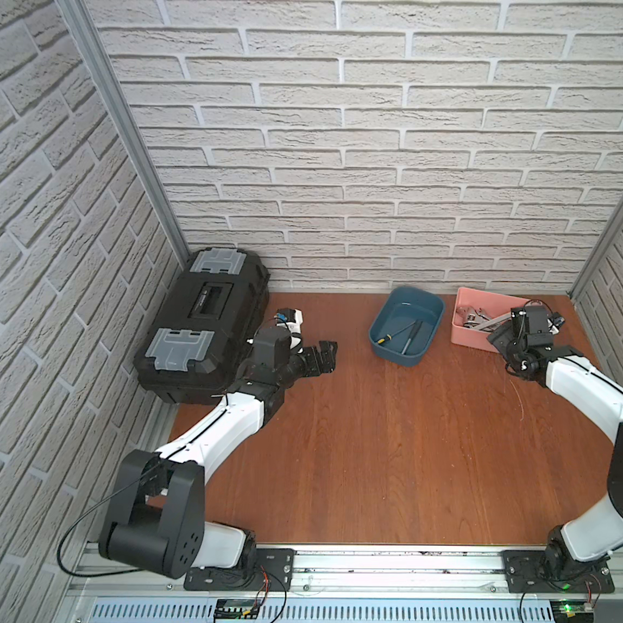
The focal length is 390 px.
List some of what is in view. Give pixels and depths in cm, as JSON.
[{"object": "black tool in teal bin", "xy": [412, 325], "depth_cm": 114.3}, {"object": "aluminium base rail", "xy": [374, 577], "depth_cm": 76.5}, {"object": "black toolbox grey latches", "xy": [194, 348], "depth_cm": 86.6}, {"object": "black yellow screwdriver", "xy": [385, 337], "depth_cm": 110.5}]
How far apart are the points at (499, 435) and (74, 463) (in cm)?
88.8
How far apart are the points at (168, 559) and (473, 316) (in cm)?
93.4
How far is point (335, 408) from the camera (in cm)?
97.9
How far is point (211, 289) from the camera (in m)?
0.991
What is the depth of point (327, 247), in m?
1.141
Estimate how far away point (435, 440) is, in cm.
92.6
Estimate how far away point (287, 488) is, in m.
0.858
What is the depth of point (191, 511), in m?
0.434
